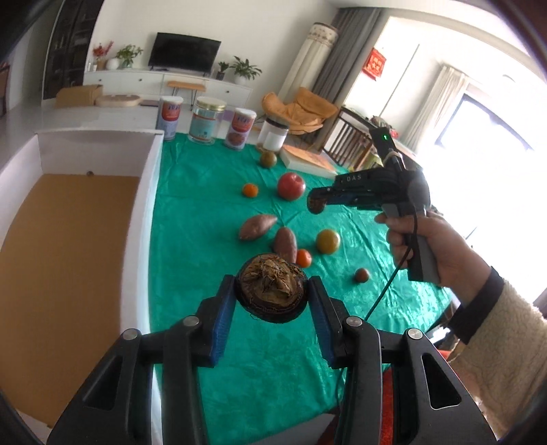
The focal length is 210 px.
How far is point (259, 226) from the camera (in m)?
0.354
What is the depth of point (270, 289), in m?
0.104
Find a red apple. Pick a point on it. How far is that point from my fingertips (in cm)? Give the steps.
Where the fingertips would meet: pixel (270, 280), depth ≈ 13.1 cm
Red apple: pixel (291, 186), depth ≈ 47.5 cm
Ahead = object depth − fingertip depth = 47.5 − 13.1 = 34.4 cm
Right of the fingertips ≈ 4.8 cm
Down from the fingertips ≈ -12.5 cm
Distance = √(ahead² + right² + down²) = √(34.4² + 4.8² + (-12.5)²) = 36.9 cm
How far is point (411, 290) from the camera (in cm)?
44.8
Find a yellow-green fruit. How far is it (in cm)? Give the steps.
Pixel: (327, 241)
Edges: (315, 241), (340, 241)
Size in pixels = 340 − 315 = 25 px
True size ≈ 4.9 cm
Depth = focal length × true size ÷ size in pixels = 210 × 4.9 ÷ 25 = 41.2 cm
